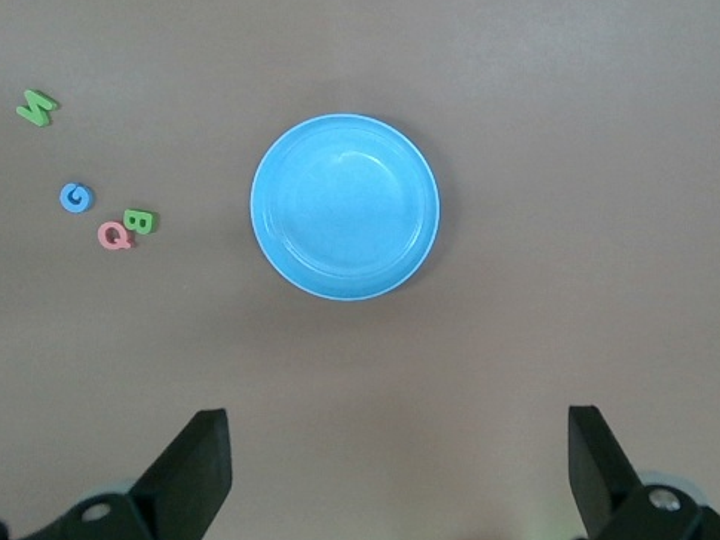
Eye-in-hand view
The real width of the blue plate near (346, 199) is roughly 0.197 m.
